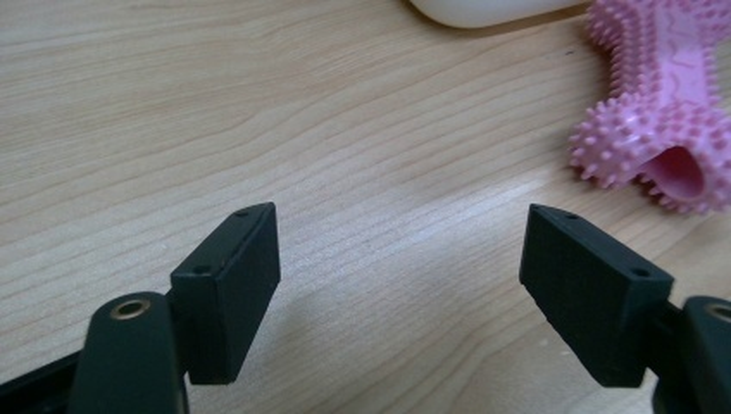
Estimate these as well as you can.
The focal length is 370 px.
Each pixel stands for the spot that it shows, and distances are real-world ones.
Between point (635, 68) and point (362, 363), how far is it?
15.2 centimeters.

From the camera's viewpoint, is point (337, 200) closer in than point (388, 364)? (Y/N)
N.

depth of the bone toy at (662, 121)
12.5 centimeters.

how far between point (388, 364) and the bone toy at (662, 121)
12.1 centimeters.

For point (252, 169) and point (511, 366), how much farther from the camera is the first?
3.1 centimeters.

